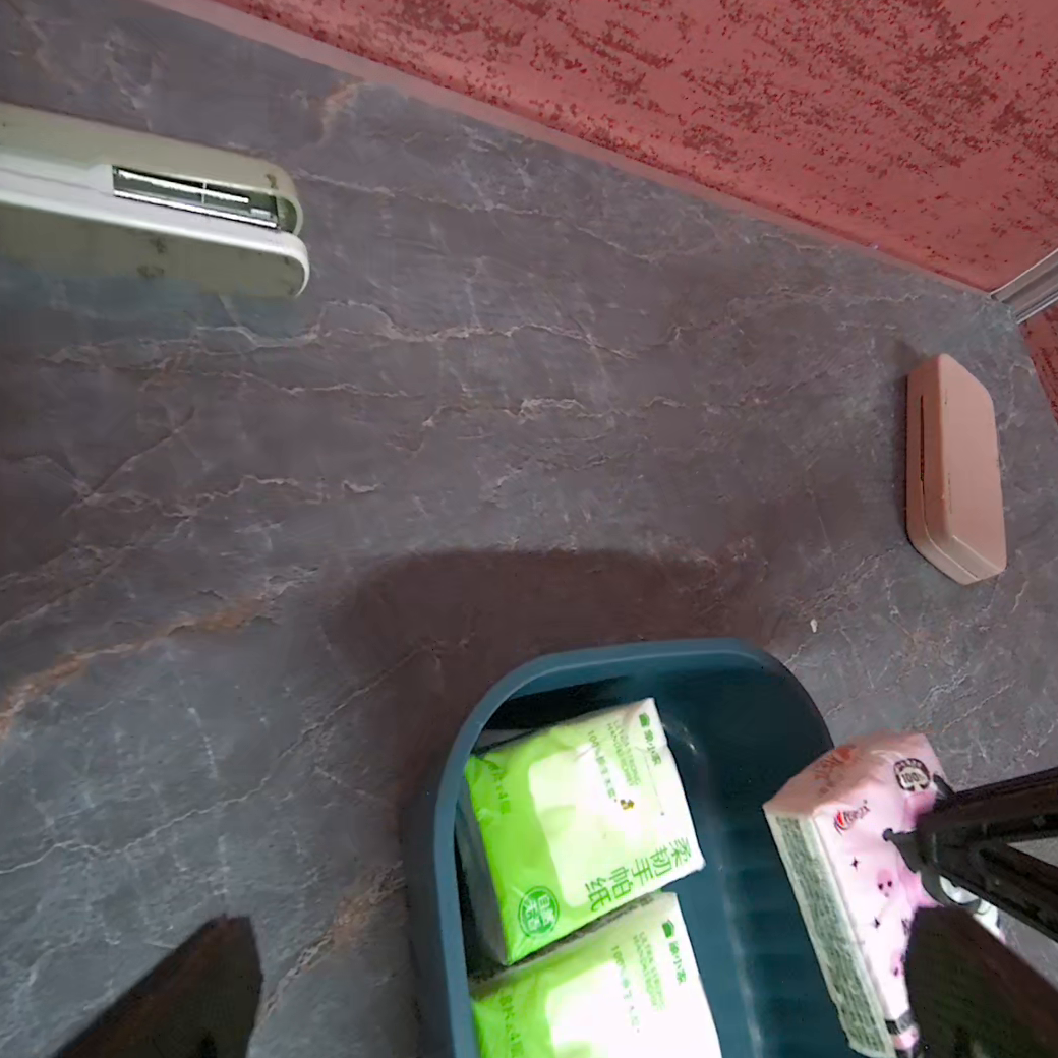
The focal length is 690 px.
Q1. Could you tell me how long the plain pink rounded case is in the real world, in cm? Round it. Leave out the unit.
A1. 16

Q2. The white stapler and the plain pink rounded case: which of them is farther from the lens?
A2. plain pink rounded case

Q3. Straight-line distance, the plain pink rounded case at pixel (952,469) to the white stapler at pixel (124,199), in cm? Round it. Leave out the unit.
A3. 48

